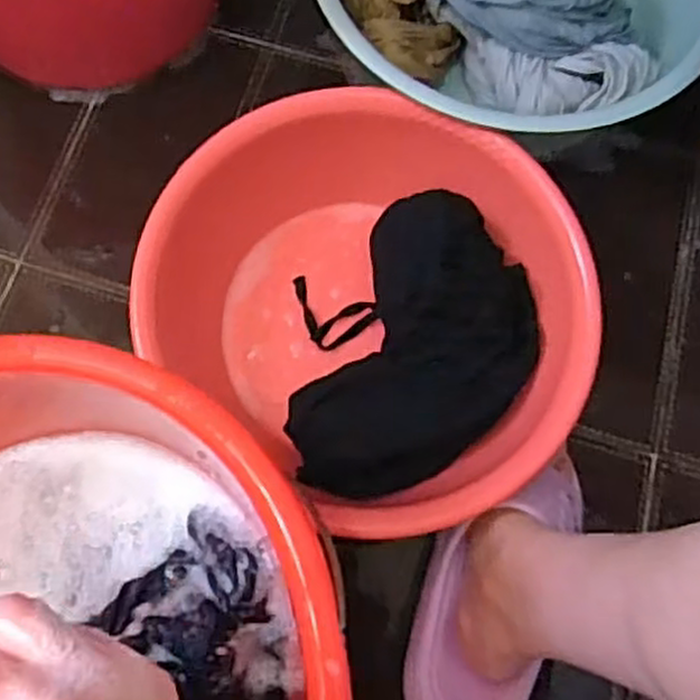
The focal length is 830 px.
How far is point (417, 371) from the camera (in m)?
0.676
